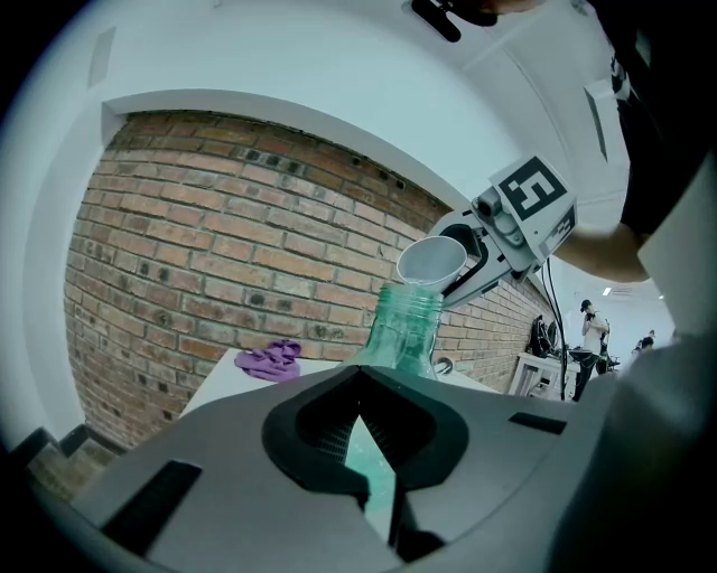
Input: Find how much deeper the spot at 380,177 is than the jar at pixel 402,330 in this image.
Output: 41.8 cm
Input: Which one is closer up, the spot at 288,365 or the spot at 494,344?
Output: the spot at 288,365
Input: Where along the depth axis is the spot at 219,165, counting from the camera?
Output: 35.2 cm
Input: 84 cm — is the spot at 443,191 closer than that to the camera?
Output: yes
